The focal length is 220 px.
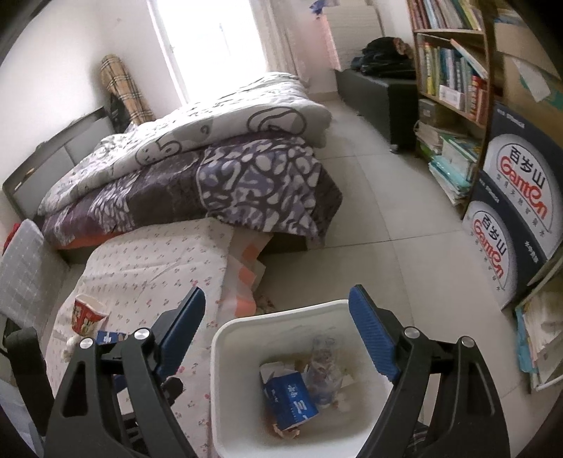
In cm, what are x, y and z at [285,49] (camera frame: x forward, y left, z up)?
(158.7, -8.6, 184.1)

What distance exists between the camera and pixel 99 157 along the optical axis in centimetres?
131.1

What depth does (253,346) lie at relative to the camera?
0.324m

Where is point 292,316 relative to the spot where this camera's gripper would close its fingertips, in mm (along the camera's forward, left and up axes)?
(155, -21, -77)

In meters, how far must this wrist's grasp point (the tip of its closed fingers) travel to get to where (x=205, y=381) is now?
0.213

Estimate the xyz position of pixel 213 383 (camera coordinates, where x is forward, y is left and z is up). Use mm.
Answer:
(227, 84, -197)

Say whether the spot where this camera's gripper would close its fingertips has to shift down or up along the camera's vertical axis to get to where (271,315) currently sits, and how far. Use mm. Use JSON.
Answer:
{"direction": "down", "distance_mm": 76}

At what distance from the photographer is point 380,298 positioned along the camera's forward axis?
518mm

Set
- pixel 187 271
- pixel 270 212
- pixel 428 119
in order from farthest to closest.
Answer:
pixel 428 119 > pixel 270 212 > pixel 187 271

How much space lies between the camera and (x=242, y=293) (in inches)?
16.04

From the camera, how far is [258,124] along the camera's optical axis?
19.79 inches

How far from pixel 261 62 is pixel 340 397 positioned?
103.83 inches

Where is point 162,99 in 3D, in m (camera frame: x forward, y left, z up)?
(2.044, 1.420, 1.670)

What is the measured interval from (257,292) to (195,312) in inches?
21.24

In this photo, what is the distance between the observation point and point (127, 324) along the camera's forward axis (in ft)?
1.043

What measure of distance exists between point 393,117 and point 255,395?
1.154 meters

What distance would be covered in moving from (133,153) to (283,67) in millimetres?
1885

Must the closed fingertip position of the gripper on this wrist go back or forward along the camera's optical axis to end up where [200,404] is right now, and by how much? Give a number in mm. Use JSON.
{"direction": "forward", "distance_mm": 77}

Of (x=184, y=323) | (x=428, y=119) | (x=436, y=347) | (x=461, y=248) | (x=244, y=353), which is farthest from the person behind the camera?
(x=428, y=119)

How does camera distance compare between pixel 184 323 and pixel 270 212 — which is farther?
pixel 270 212

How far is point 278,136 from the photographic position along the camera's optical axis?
0.500 metres

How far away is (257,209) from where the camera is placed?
470 millimetres

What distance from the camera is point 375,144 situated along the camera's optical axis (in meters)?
1.092

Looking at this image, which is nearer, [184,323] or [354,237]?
[184,323]

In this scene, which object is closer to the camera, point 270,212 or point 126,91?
point 270,212

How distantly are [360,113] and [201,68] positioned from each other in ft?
6.117

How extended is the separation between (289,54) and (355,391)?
248.4 centimetres
